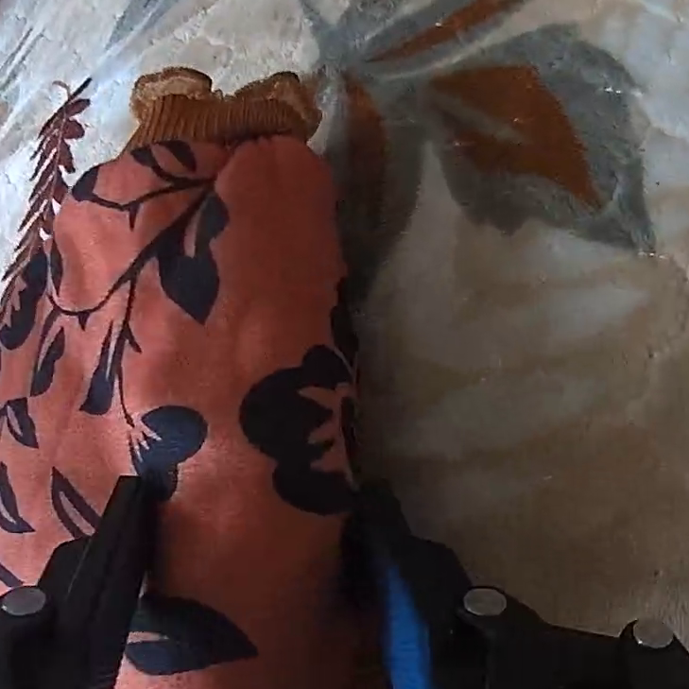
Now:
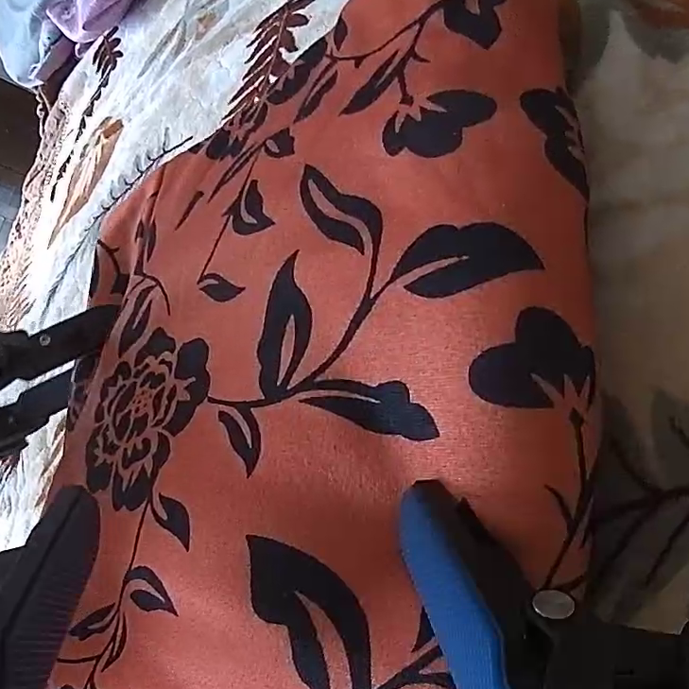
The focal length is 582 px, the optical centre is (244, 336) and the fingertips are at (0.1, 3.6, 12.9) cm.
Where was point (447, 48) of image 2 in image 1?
[157, 328]
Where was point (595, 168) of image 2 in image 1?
[387, 406]
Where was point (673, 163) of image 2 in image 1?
[498, 405]
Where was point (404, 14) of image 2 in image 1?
[115, 258]
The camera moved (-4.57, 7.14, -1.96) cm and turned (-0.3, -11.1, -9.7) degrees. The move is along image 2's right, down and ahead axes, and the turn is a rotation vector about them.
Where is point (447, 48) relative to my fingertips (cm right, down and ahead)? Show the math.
Same point in image 1: (157, 328)
Lens distortion: too large to triangulate
Depth by eye ≈ 13.4 cm
Right of the camera ≈ 5.4 cm
Down from the camera ≈ -7.6 cm
From the fingertips = (right, down, depth) − fingertips = (5.4, -7.6, 13.4) − (0.1, 3.6, 12.9) = (5.3, -11.2, 0.5) cm
Is that point where the fingertips would close? no
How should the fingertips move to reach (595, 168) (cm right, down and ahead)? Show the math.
Same point in image 1: (387, 406)
Lens distortion: too large to triangulate
Depth by eye ≈ 14.1 cm
Right of the camera ≈ 10.2 cm
Down from the camera ≈ -4.9 cm
From the fingertips = (right, down, depth) − fingertips = (10.2, -4.9, 14.1) − (0.1, 3.6, 12.9) = (10.1, -8.5, 1.2) cm
Is that point where the fingertips would close? no
